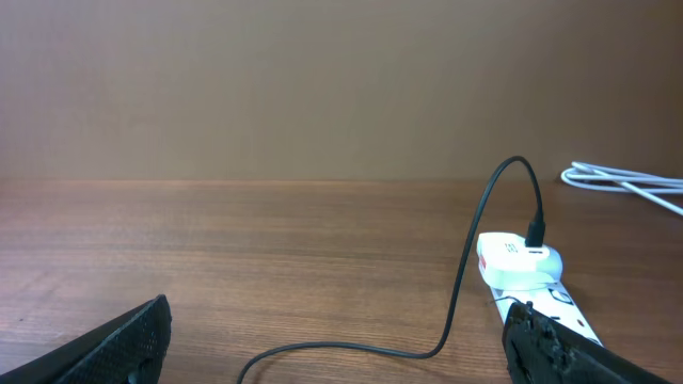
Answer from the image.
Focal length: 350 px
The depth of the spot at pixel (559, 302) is 0.319 m.
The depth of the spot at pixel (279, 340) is 0.320 m.
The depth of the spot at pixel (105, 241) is 0.486 m.
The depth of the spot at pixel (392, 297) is 0.367 m.
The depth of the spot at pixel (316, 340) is 0.319 m.
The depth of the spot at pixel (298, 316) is 0.347 m.
